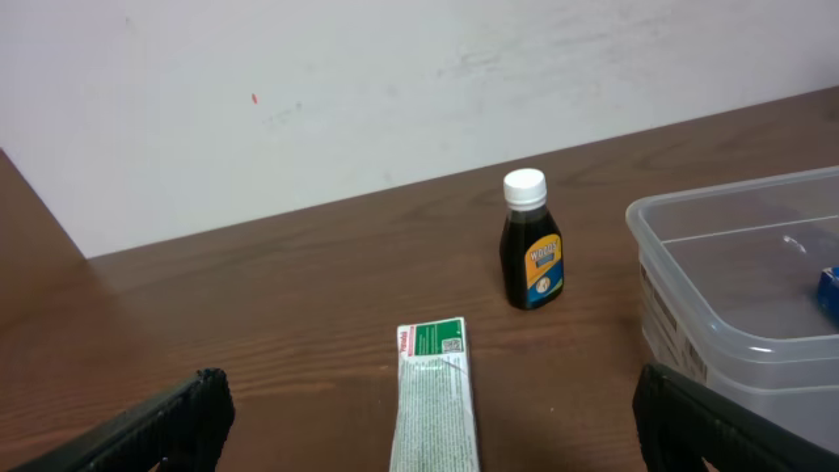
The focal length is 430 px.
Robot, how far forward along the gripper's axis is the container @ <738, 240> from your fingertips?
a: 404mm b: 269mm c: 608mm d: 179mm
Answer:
d
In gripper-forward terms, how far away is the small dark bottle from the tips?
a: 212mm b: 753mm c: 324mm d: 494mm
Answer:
a
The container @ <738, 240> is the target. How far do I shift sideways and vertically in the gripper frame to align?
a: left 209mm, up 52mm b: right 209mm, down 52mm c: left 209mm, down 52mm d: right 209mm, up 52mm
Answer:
b
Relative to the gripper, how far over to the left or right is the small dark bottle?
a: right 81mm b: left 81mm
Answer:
a
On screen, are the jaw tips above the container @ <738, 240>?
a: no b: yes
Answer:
a
